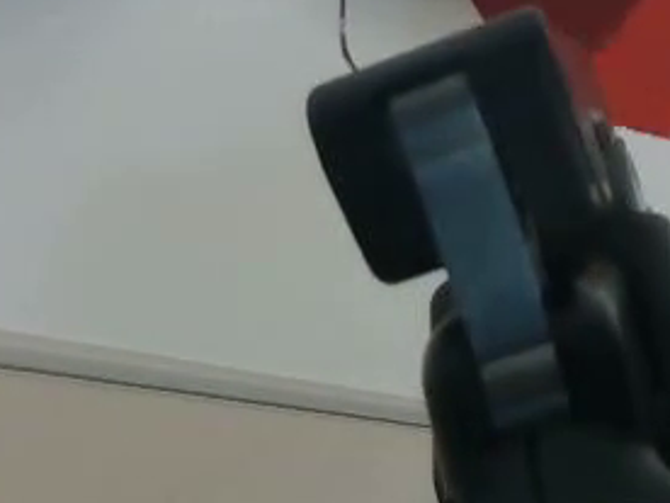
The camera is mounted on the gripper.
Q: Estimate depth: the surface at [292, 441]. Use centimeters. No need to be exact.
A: 52 cm
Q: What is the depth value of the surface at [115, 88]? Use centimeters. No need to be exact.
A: 33 cm
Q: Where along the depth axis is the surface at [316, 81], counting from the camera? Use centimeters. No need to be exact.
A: 36 cm
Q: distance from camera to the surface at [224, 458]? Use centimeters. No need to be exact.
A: 51 cm
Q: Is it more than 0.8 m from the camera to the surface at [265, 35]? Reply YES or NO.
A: NO
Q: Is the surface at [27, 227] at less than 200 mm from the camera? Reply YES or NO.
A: NO
